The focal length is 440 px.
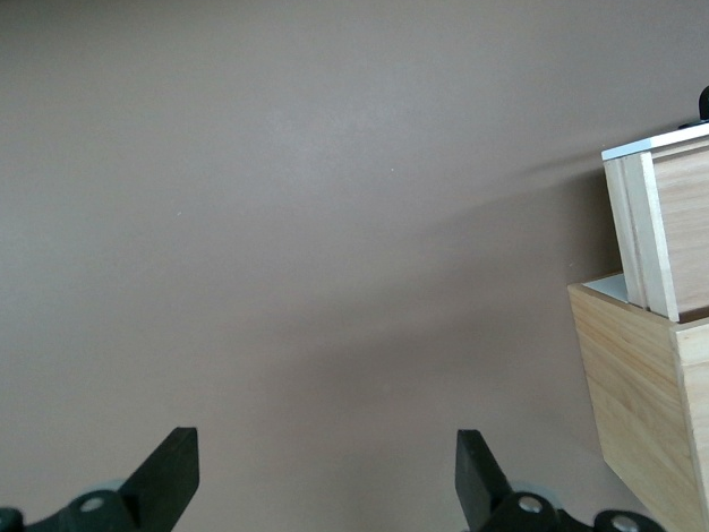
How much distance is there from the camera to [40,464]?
2.015 ft

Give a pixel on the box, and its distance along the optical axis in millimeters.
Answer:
(648, 383), 424 millimeters

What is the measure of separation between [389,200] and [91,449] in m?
0.538

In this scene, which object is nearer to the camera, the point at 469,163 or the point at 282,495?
the point at 469,163

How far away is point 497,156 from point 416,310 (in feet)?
0.710

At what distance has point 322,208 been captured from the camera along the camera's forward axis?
0.551 meters

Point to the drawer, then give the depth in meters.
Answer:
(671, 223), 0.409 meters

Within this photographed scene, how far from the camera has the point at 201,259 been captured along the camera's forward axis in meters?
0.564

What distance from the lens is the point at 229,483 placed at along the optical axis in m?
0.610

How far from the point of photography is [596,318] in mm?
504

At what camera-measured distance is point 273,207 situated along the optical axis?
55.2 cm

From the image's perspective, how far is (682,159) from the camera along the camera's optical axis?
0.393 meters

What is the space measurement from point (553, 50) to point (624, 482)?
0.537 meters

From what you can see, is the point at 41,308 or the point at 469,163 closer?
the point at 469,163

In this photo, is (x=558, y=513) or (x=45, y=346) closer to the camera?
(x=558, y=513)

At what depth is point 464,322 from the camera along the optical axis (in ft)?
1.871

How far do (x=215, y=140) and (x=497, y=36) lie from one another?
360 millimetres

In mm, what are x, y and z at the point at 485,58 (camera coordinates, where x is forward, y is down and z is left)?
(520, -246, -155)

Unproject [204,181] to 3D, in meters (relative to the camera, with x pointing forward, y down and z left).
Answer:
(0.550, -0.105, 0.187)
